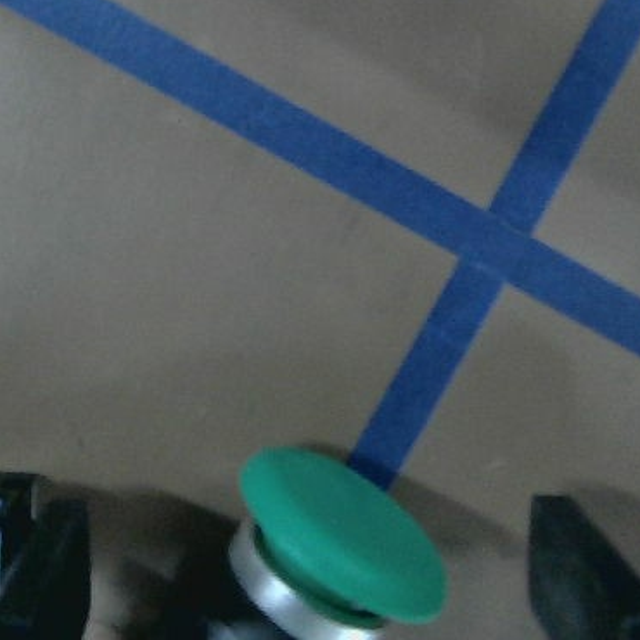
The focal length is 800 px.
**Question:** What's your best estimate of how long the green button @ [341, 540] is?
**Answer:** Roughly 3.9 centimetres

